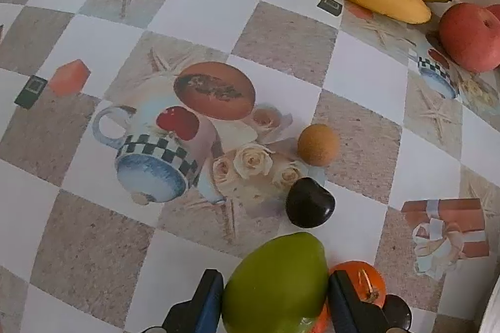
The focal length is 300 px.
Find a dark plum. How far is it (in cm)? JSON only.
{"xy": [310, 202], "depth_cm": 16.4}
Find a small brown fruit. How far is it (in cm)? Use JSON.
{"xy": [317, 144], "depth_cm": 17.2}
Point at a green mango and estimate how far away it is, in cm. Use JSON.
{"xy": [274, 292], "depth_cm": 10.4}
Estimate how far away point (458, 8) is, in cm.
21.1
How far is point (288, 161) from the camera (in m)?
0.187
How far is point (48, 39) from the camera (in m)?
0.163
